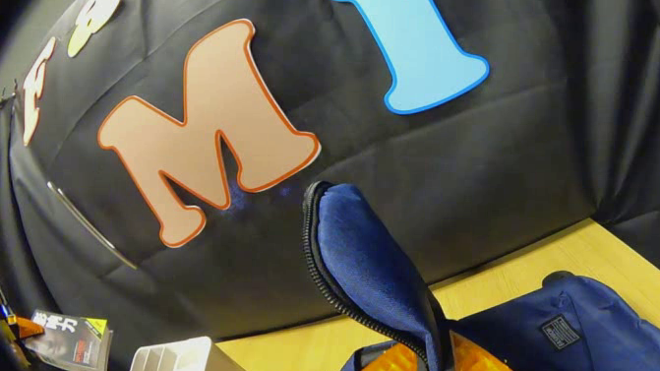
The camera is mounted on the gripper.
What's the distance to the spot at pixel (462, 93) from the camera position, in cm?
40.2 centimetres
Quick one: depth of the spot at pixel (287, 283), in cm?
58.8 centimetres
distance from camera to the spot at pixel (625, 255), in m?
0.313 metres
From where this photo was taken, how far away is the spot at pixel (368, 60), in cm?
41.2 centimetres
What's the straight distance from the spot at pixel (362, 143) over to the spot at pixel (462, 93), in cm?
16.5 centimetres
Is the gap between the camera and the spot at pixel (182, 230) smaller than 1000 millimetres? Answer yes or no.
yes
